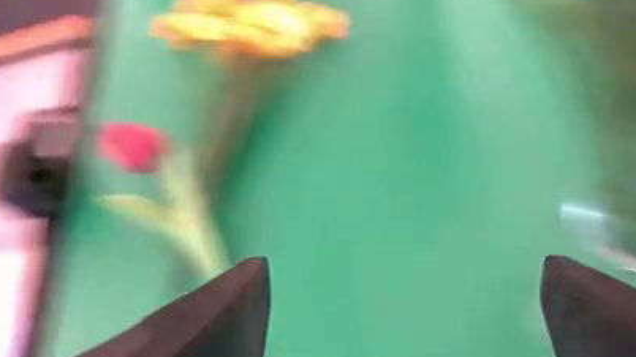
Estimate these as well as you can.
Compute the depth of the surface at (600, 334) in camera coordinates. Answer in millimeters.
About 83 mm
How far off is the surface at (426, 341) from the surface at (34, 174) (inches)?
About 12.6 in
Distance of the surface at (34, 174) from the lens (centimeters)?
About 41.2 cm
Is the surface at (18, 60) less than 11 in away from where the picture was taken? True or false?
False
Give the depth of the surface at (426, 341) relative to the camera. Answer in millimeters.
About 295 mm
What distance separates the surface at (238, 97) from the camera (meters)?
About 0.421 m
